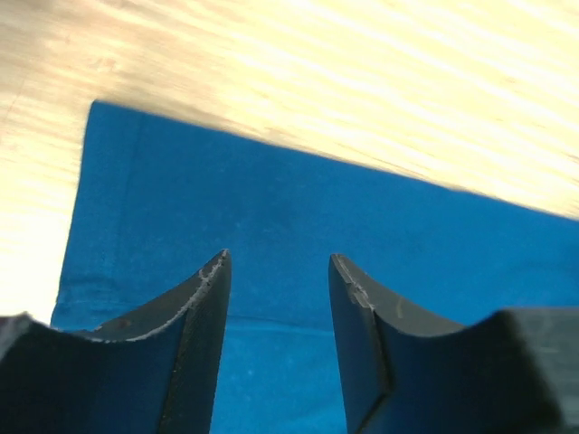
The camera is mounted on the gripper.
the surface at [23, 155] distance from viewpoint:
0.19 m
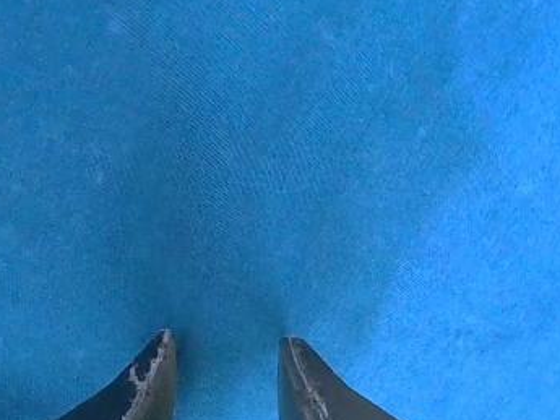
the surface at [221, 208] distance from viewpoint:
0.14 m
